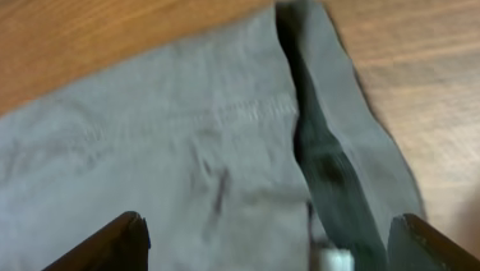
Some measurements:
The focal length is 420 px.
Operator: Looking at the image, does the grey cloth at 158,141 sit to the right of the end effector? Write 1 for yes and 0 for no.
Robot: 0
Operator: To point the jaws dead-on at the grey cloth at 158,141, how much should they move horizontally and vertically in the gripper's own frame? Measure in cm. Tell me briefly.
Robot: It's 7.3 cm to the left and 7.8 cm down.
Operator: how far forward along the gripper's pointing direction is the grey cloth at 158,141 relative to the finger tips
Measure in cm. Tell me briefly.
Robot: The grey cloth at 158,141: 16.2 cm.
